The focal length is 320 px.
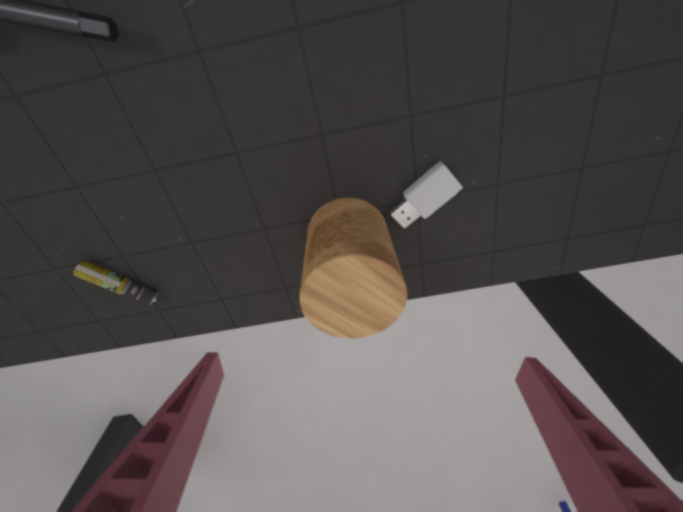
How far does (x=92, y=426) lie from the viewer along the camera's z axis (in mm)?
1399

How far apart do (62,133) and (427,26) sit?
17.7cm

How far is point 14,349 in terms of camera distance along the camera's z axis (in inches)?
9.14

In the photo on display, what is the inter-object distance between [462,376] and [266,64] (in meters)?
1.378

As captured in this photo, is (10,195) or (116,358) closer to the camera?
(10,195)

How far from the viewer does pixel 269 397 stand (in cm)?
132.6

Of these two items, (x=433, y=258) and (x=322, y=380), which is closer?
(x=433, y=258)

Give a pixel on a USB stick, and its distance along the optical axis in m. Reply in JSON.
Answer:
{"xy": [426, 195], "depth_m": 0.169}

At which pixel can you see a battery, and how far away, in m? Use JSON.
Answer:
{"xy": [115, 283], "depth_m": 0.193}

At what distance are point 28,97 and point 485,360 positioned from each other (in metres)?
1.380

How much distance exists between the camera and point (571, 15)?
0.136 meters

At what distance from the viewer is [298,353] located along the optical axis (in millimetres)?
1191

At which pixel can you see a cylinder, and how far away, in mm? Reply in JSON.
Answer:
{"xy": [351, 271], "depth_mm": 130}

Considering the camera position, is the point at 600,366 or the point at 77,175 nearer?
the point at 77,175

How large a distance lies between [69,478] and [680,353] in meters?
2.830

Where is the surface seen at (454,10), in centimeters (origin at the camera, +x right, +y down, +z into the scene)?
(4.7, -10.3, 13.4)

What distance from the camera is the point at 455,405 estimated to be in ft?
4.575

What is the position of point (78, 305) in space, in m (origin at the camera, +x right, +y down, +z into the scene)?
(-0.174, 0.033, 0.212)

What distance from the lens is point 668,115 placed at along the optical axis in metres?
0.159

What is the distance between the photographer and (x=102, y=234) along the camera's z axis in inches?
7.28
